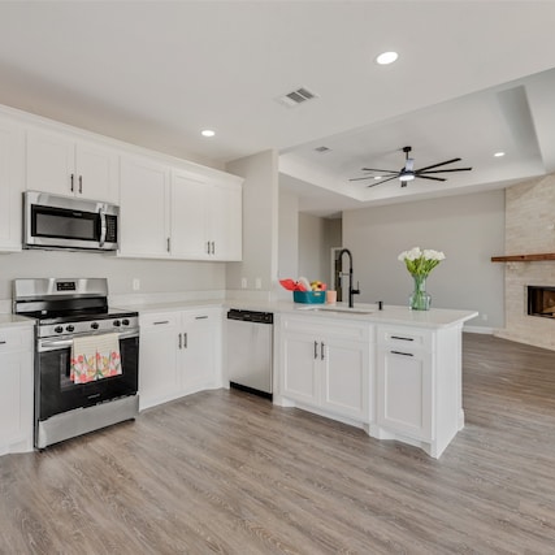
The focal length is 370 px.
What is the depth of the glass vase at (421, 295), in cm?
324.8
